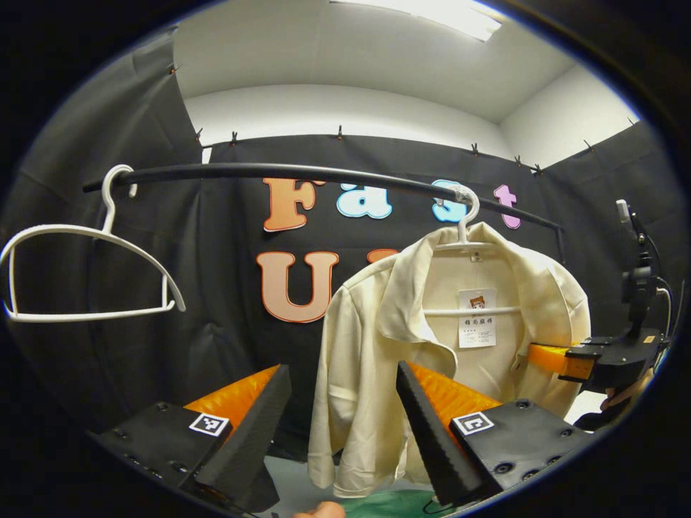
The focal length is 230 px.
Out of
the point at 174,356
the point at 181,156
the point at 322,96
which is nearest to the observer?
the point at 174,356

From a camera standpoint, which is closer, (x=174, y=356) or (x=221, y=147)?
(x=174, y=356)

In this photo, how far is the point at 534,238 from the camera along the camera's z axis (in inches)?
32.52

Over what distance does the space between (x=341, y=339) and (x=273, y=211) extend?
2.466 ft

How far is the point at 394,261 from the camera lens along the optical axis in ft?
1.046

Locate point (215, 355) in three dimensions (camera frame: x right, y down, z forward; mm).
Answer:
(-542, 453, 772)

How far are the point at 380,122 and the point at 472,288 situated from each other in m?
2.017

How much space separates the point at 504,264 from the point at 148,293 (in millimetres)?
849

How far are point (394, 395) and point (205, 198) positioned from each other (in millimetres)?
1102

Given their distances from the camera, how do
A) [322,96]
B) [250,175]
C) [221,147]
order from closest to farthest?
[250,175]
[221,147]
[322,96]

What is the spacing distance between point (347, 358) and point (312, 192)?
80.3 centimetres

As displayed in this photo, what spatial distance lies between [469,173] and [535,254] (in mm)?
1024

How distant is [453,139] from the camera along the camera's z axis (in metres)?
1.741

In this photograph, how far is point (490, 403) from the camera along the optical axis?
0.071m

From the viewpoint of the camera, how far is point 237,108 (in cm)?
153.3

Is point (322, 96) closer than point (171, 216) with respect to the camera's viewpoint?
No

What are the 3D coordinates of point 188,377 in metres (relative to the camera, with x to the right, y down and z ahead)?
(-0.582, 0.495, 0.594)

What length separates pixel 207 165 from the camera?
20.2cm

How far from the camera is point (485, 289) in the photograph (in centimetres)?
26.2

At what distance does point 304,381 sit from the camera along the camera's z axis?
2.803 ft

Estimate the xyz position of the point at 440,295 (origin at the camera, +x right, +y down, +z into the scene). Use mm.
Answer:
(125, 54, 283)

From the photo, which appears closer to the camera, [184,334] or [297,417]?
[184,334]

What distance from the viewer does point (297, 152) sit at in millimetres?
1018
